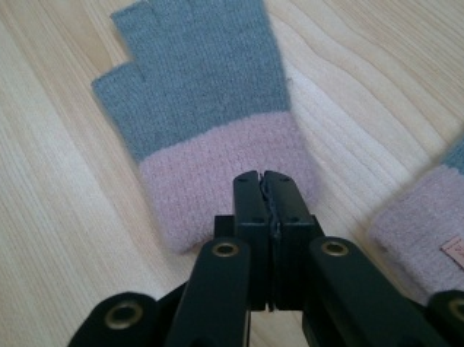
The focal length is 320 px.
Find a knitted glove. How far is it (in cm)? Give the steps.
Pixel: (194, 99)
Edge pixels: (124, 141), (283, 78)
Span in the image = √((283 - 124)² + (141 - 78)²) = 171 px
Actual span ≈ 9.5 cm
Depth = focal length × actual span / span in the image = 320 × 9.5 / 171 = 17.8 cm
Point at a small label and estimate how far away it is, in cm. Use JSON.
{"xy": [454, 248], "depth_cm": 14.6}
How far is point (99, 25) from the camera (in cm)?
20.1
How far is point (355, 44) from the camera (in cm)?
18.6
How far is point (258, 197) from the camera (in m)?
0.089
